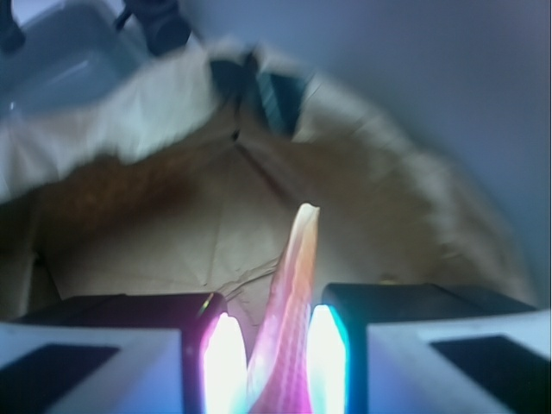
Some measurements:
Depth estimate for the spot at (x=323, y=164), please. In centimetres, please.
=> Close to 17.9 cm.
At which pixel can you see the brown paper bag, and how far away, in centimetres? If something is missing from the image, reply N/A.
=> (x=156, y=224), 18.9 cm
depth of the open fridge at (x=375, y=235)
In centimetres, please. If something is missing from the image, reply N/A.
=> N/A
